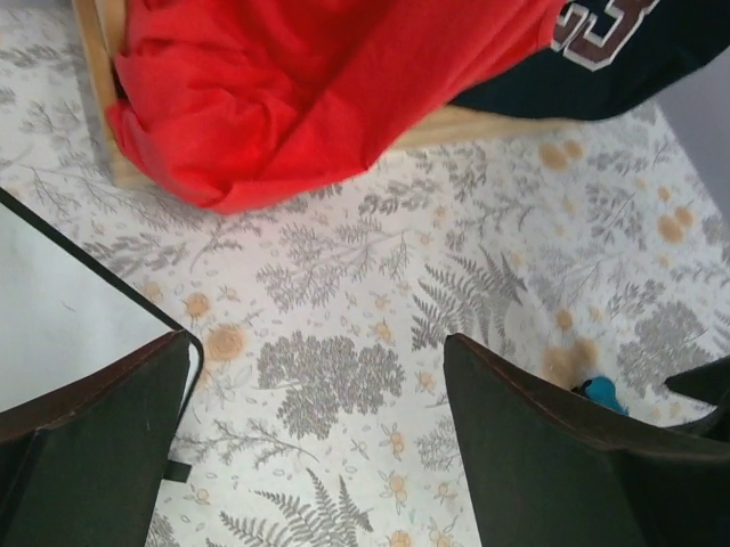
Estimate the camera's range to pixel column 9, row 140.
15.0 inches.
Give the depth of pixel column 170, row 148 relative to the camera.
13.3 inches.
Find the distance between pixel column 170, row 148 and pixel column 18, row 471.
12.3 inches.
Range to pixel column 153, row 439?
4.5 inches.
